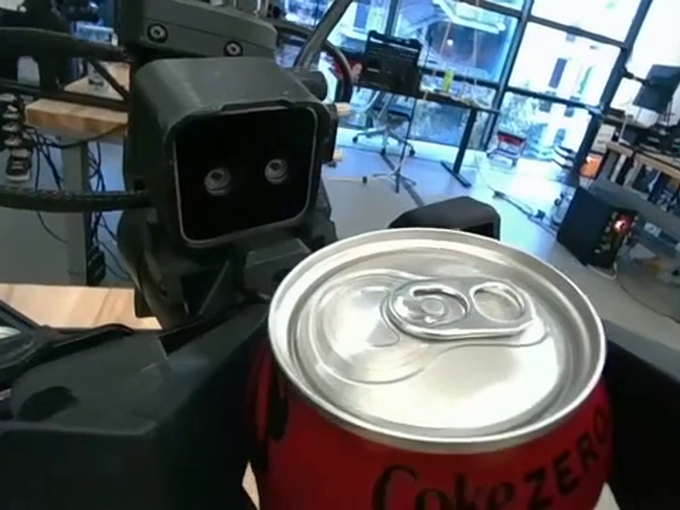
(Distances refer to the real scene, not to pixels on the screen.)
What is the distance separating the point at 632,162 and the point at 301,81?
13.163 ft

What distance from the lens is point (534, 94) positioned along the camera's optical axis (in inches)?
178.20

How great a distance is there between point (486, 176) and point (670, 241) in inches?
77.93

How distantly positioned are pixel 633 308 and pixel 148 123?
3.212m

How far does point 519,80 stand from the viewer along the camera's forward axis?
14.791 ft

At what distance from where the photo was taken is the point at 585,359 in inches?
2.80

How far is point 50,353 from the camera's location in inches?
4.31

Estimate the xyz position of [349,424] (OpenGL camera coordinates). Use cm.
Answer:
(0.1, -2.2, -6.1)

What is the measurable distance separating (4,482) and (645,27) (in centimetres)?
518.3

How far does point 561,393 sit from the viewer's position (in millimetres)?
66

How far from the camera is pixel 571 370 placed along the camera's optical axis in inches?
2.75

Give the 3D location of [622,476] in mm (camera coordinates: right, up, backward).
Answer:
(50, -39, -76)

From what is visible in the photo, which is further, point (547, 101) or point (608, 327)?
point (547, 101)

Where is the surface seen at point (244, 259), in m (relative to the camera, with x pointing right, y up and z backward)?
(-0.030, -0.002, -0.151)

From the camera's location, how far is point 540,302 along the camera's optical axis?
0.268 ft

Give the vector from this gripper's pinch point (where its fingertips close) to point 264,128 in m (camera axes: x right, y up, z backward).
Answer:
(-0.042, 0.054, -0.027)

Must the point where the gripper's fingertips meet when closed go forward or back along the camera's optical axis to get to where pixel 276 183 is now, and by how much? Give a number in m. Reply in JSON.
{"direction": "forward", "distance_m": 0.040}

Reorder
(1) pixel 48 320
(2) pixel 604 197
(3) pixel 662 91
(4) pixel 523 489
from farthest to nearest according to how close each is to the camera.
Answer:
(3) pixel 662 91 > (2) pixel 604 197 > (1) pixel 48 320 > (4) pixel 523 489

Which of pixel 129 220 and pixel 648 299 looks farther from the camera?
pixel 648 299

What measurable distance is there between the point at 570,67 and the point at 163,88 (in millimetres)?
5158

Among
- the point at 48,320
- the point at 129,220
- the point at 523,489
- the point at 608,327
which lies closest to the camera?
the point at 523,489

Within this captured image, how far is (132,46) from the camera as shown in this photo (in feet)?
0.601

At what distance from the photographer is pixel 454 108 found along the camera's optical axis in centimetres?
464.6

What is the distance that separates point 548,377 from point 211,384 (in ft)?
0.170

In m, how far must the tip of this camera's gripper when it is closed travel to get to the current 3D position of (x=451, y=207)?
0.075

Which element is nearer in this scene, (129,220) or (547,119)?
(129,220)

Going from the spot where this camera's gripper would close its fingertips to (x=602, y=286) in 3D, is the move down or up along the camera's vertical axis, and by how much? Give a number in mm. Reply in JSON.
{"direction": "down", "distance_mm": 194}
